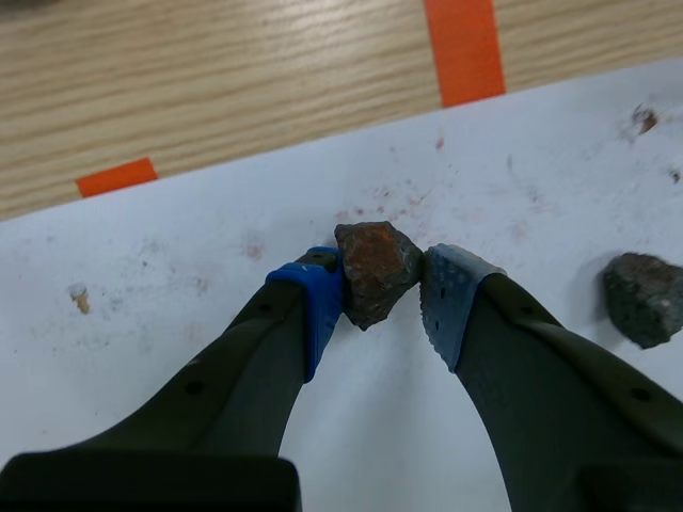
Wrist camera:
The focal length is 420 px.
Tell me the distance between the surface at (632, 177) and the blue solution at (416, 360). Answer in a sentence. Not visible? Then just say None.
None

